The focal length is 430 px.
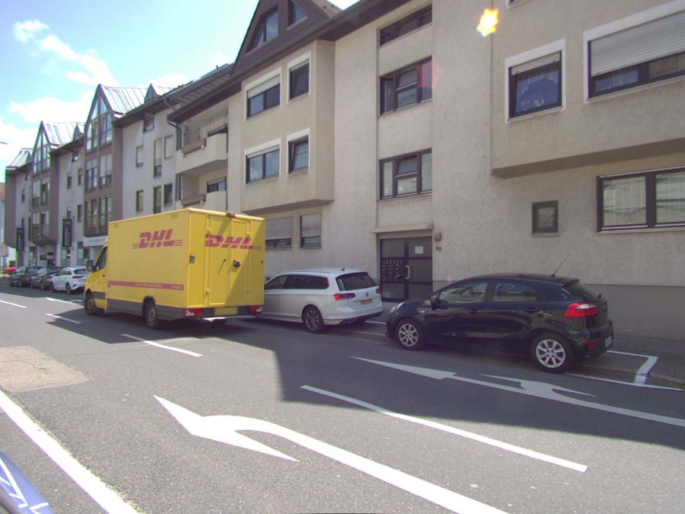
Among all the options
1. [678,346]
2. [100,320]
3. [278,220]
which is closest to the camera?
[678,346]

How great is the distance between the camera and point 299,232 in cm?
1677

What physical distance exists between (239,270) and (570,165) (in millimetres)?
7939

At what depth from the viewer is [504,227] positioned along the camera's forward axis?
11.0 m

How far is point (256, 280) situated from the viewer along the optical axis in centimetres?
1026

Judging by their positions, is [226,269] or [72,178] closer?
[226,269]

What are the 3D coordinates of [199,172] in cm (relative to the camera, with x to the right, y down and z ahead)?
(-798, -457, 2386)

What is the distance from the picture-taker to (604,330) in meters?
6.04

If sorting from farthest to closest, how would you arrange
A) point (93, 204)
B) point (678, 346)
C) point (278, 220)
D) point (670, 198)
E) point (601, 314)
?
point (93, 204) → point (278, 220) → point (670, 198) → point (678, 346) → point (601, 314)

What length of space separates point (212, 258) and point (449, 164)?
699 cm

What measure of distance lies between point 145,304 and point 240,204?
887cm

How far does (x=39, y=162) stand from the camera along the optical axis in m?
37.8

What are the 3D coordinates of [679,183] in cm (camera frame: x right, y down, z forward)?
(698, -147, 883)

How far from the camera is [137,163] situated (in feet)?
90.4

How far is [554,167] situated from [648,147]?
185 cm

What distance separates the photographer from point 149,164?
87.1ft

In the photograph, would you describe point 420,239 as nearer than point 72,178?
Yes

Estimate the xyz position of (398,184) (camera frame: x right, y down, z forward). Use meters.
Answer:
(1.81, -2.27, 13.74)

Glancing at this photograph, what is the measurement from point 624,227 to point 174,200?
866 inches

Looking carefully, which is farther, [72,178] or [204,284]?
[72,178]

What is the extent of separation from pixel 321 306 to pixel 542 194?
242 inches

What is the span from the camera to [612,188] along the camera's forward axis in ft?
31.6

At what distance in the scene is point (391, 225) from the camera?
1373 cm
